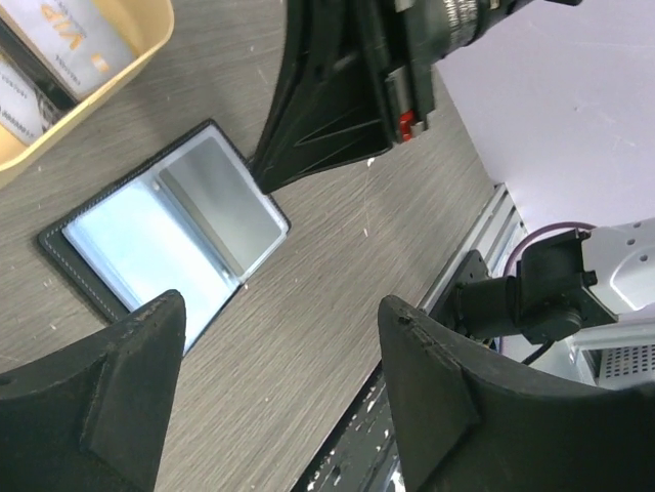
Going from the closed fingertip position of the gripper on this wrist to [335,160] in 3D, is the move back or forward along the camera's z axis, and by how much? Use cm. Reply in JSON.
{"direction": "forward", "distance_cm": 10.8}

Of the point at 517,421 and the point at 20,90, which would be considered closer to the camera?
the point at 517,421

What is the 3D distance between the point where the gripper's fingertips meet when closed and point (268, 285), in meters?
0.177

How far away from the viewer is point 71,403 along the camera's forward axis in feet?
0.218

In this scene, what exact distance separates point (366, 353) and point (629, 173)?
509mm

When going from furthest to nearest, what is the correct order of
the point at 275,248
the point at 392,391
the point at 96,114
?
the point at 275,248
the point at 96,114
the point at 392,391

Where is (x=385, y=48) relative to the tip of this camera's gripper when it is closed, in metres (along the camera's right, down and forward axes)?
(0.042, -0.108, 0.056)

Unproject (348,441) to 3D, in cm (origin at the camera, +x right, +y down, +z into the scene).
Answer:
(1.6, 15.0, 34.0)

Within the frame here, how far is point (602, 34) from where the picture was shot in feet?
1.947

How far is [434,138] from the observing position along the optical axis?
1.966 feet

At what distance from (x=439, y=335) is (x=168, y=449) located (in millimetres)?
199

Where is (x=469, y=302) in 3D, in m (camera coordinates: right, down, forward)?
(0.148, 0.060, 0.481)

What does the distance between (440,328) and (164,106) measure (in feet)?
0.850

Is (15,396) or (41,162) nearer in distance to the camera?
(15,396)

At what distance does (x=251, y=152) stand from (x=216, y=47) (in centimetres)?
8.9

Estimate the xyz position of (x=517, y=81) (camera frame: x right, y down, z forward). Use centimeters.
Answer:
(27.2, -23.7, 66.1)

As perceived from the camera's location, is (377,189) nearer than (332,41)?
No

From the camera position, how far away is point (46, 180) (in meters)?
0.226

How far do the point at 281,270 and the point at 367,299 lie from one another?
103 millimetres

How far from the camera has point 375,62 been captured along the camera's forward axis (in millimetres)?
207

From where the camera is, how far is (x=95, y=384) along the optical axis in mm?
75

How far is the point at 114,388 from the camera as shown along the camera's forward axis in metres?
0.083

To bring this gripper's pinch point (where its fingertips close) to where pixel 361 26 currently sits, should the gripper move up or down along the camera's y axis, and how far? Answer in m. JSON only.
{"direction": "up", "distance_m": 0.114}

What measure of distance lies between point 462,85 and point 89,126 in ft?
1.932

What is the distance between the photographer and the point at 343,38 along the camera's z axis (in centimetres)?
20.2

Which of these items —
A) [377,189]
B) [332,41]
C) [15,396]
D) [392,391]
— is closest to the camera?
[15,396]

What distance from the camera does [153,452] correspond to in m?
0.108
